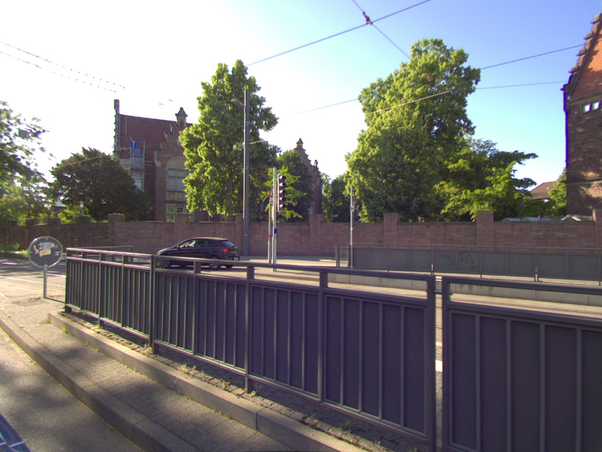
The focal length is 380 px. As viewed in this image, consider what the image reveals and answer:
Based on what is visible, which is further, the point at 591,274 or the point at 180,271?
the point at 180,271

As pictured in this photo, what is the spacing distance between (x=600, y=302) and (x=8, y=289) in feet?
49.3

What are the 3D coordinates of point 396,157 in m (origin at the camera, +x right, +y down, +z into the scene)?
(6.01, -4.20, 23.94)

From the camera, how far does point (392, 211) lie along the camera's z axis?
24.4 meters

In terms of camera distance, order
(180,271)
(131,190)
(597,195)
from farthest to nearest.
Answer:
(131,190) → (597,195) → (180,271)

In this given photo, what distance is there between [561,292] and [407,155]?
1681 centimetres

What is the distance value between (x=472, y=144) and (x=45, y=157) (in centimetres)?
3682

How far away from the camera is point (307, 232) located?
24.3 metres

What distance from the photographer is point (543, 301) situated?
913cm

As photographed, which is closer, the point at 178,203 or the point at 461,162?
the point at 461,162

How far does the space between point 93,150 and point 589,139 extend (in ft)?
145

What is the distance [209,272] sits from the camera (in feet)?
51.6

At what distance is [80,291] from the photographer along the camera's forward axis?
32.8 feet

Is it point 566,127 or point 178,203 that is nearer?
point 566,127

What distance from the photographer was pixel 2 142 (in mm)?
29484

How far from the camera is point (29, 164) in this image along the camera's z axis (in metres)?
32.6

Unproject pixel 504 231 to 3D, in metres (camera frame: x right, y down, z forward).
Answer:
(10.26, 0.25, 19.46)

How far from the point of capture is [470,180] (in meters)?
30.5

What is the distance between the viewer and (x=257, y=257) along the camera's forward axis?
948 inches

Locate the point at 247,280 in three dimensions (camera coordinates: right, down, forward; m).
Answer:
(-1.90, 1.88, 13.27)

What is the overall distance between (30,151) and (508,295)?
38.6 m

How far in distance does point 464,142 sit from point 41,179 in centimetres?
3573

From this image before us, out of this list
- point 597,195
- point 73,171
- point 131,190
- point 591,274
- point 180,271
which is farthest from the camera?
point 131,190
